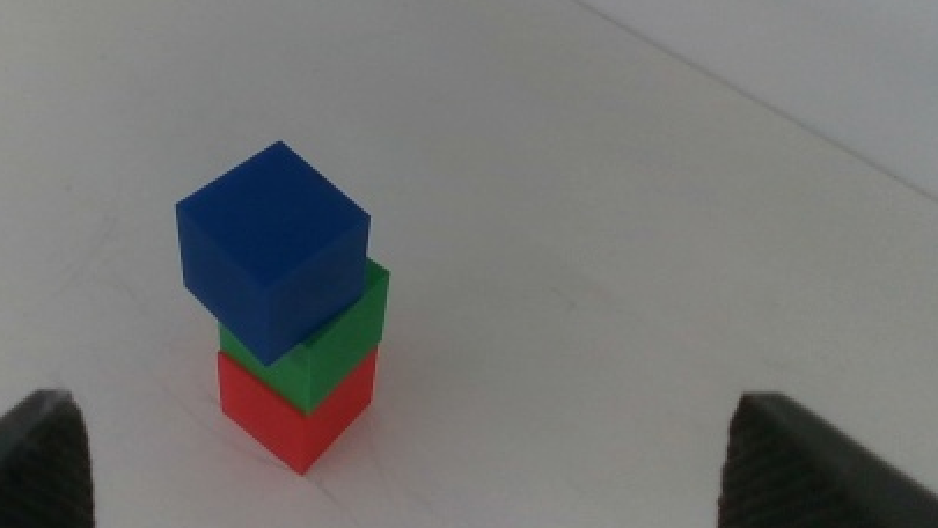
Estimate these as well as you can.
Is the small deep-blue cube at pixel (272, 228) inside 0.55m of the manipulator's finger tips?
yes
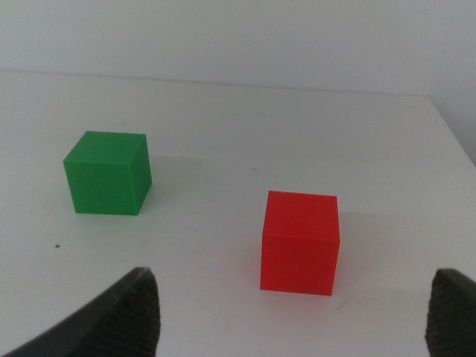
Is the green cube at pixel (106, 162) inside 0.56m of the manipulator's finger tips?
yes
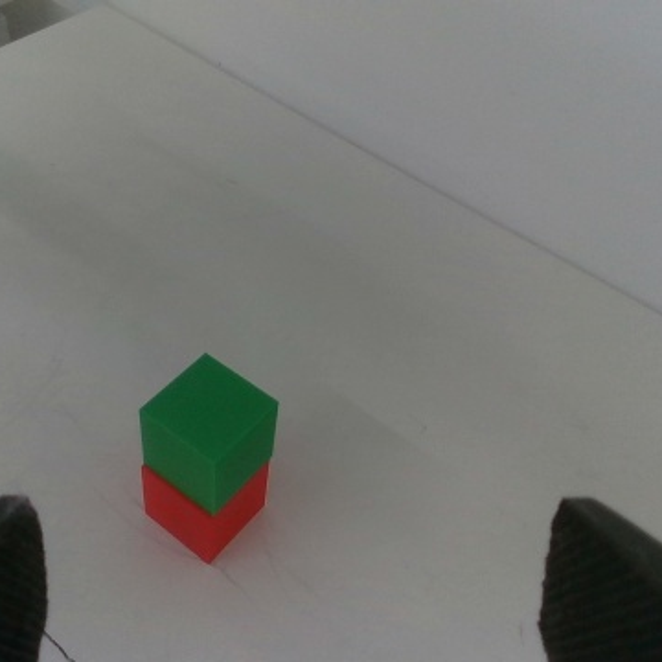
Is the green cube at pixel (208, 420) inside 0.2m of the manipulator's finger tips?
no
